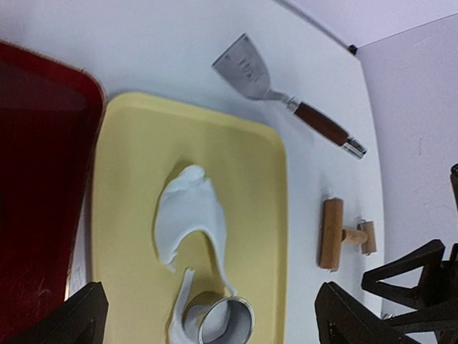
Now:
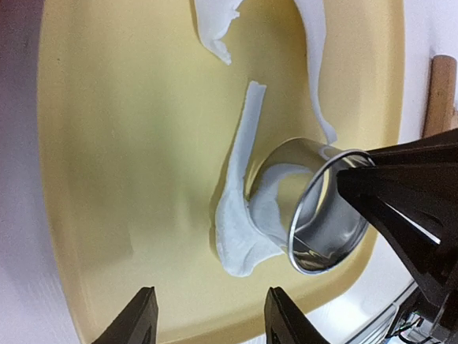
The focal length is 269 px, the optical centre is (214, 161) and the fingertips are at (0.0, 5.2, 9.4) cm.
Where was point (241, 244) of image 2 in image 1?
out of view
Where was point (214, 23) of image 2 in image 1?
[166, 258]
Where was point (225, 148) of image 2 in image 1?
[172, 302]
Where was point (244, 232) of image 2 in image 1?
[183, 341]
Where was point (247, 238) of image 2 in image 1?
out of view
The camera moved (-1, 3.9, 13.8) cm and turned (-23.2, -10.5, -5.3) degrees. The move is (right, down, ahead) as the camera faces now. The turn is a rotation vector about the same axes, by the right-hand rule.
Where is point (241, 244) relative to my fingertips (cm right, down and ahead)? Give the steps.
Same point in image 1: out of view, so can't triangulate
Estimated depth ≈ 12.8 cm
Right of the camera ≈ 1.3 cm
Down from the camera ≈ 4.1 cm
From the fingertips = (right, down, depth) - fingertips = (1.3, 4.1, 12.8) - (0.0, 5.2, 9.4) = (1.3, -1.1, 3.4) cm
Is that point where the fingertips would close? no
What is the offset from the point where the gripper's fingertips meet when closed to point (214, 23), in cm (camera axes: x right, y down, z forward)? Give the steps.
Same point in image 1: (166, 258)
Lens distortion: too large to triangulate
Estimated depth ≈ 9.3 cm
Right of the camera ≈ 0.0 cm
Down from the camera ≈ -5.3 cm
From the fingertips = (right, down, depth) - fingertips = (0.0, -5.3, 9.3) - (0.0, 5.2, 9.4) = (0.0, -10.5, -0.1) cm
Is that point where the fingertips would close? no
